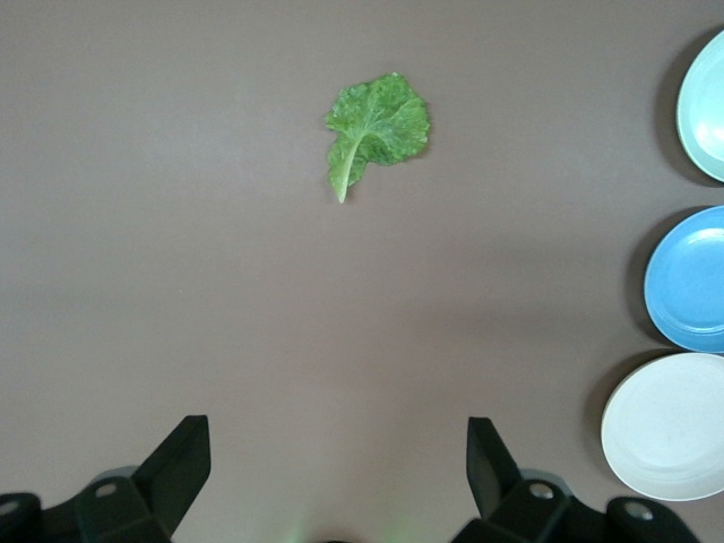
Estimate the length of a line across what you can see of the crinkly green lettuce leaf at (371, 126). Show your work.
True size ≈ 13.7 cm
Edge pixels: (328, 155), (418, 96)
Size in the image = √((418 − 328)² + (155 − 96)²) = 108 px
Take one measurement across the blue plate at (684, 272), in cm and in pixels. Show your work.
True size ≈ 17.1 cm
Edge pixels: (683, 221), (683, 346)
Size in the image = 346 − 221 = 125 px
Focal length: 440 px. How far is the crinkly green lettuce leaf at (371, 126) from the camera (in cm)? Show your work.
Distance = focal length × true size / size in the image = 440 × 13.7 / 108 = 55.8 cm
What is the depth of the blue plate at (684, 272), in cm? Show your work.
Distance = focal length × true size / size in the image = 440 × 17.1 / 125 = 60.2 cm
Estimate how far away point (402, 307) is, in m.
0.617
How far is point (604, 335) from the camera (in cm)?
61.2
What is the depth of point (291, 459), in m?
0.670
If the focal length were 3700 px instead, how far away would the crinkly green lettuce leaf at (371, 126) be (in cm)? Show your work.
Distance = focal length × true size / size in the image = 3700 × 13.7 / 108 = 469.4 cm
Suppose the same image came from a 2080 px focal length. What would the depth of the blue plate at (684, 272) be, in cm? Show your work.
Distance = focal length × true size / size in the image = 2080 × 17.1 / 125 = 284.5 cm
